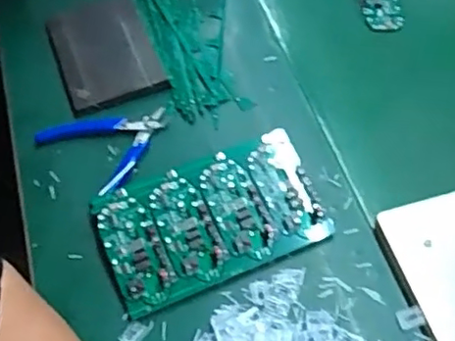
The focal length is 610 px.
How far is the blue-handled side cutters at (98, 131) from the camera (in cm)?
59.2
